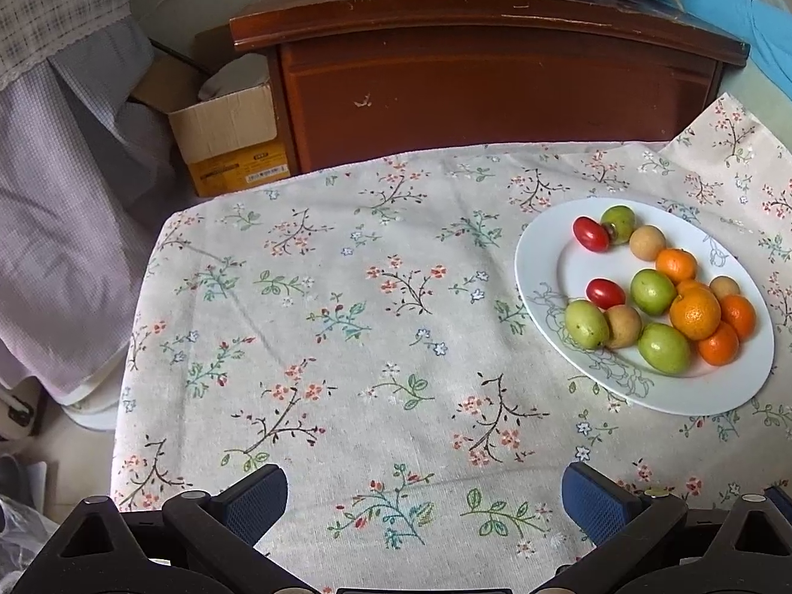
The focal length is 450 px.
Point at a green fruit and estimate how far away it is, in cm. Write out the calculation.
Location: (586, 323)
Edge pixels: (573, 300), (598, 346)
Apparent size = sqrt((598 - 573)**2 + (346 - 300)**2) = 52 px
Real size ~ 3.0 cm
Distance = focal length * real size / apparent size = 450 * 3.0 / 52 = 26.0 cm
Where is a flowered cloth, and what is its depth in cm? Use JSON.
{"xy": [339, 326], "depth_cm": 28.3}
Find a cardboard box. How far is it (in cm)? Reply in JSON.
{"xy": [230, 148], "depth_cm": 44.2}
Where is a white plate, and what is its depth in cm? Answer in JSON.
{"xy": [552, 267], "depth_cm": 29.9}
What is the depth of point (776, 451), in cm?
22.2
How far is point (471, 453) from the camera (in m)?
0.23
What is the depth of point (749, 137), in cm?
33.1
